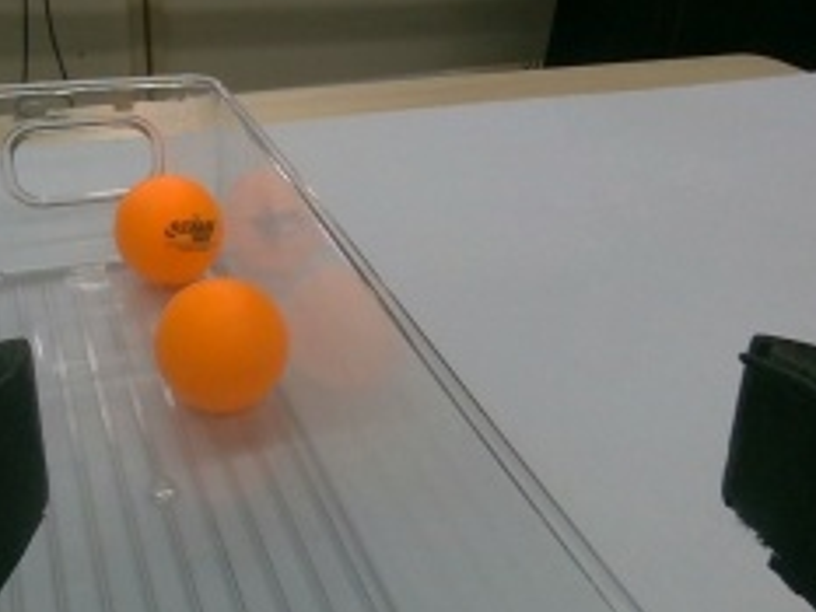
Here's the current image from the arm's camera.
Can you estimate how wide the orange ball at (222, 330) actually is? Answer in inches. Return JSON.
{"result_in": 1.5}
